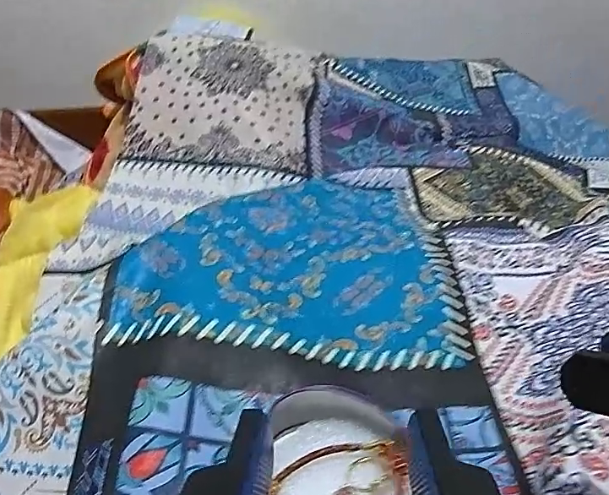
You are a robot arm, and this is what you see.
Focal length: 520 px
Determine whether the heart-shaped jewelry dish at pixel (337, 427) is located at a distance greater than 36cm from the camera. no
how far is the heart-shaped jewelry dish at pixel (337, 427) from point (122, 292) in real life
I need it in cm. Round it. 15
How far is the patchwork bedspread at pixel (290, 266) from where the picture was taken (cm)? Round it. 34
Compare point (388, 210) with point (128, 92): which one is closer to the camera? point (388, 210)
From this vantage point, how far off is point (506, 372) (cm)? Round it. 29
Give the 3D distance separating the patchwork bedspread at pixel (290, 266) and point (506, 372). I need it in cm. Round it. 15
What is the depth value of point (489, 185) (cm)? Round it. 52
